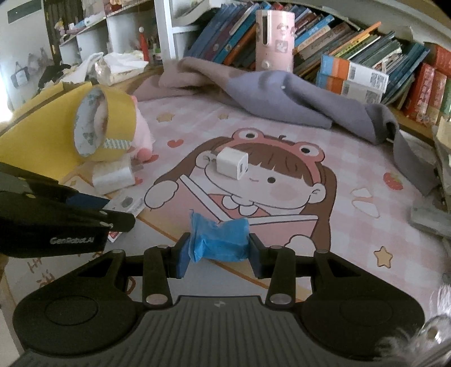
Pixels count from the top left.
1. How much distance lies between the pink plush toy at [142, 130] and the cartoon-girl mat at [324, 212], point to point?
0.242 m.
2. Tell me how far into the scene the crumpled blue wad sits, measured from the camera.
0.131 m.
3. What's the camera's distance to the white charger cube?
0.233 m.
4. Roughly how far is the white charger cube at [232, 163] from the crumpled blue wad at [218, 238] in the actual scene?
0.119 m.
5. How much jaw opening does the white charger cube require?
0.039 m.
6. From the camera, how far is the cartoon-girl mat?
0.204 m.
